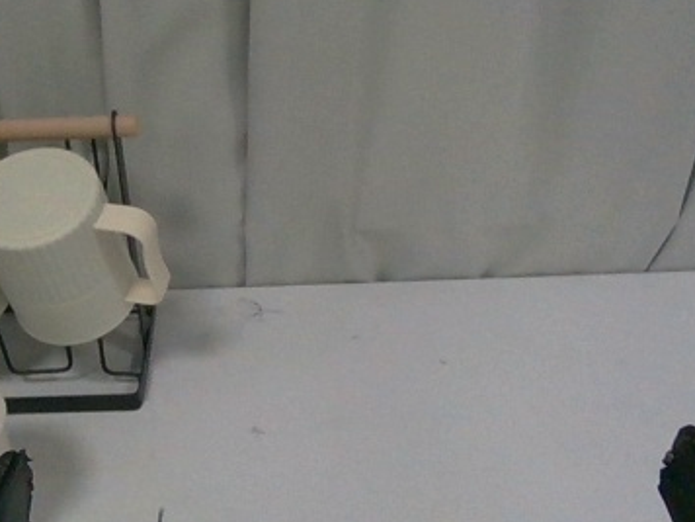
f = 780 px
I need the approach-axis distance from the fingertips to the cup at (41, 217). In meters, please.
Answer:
Around 0.299 m to go.
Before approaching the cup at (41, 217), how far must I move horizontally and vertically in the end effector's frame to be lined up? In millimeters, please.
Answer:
The gripper should go 121 mm left and 108 mm down.
